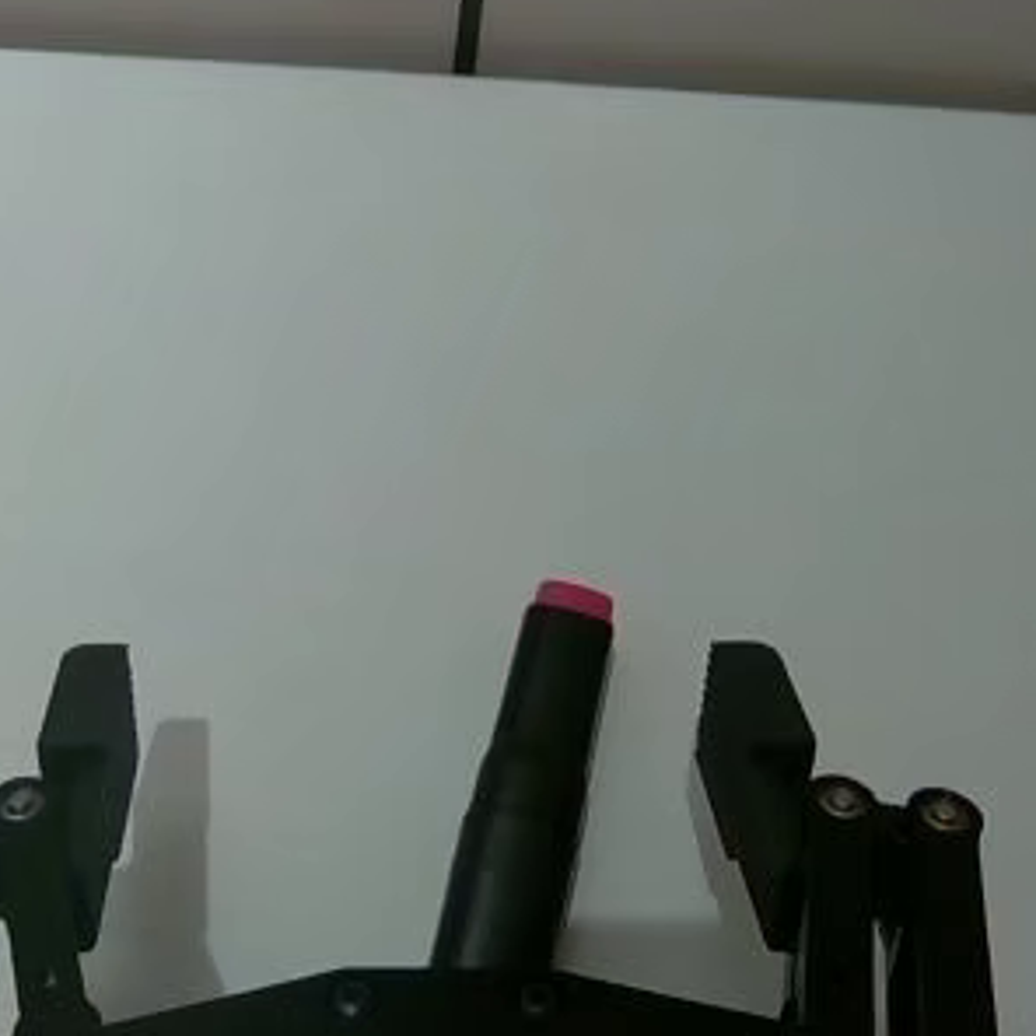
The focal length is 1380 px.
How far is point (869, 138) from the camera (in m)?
0.285
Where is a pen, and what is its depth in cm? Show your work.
Position in the image: (530, 747)
Opposite edges: (479, 770), (585, 794)
Size in pixels = √((585 − 479)² + (794 − 770)²) = 109 px
True size ≈ 1.5 cm
Distance = focal length × true size ÷ size in pixels = 1380 × 1.5 ÷ 109 = 19.0 cm
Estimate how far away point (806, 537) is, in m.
0.229
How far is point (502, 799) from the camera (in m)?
0.191
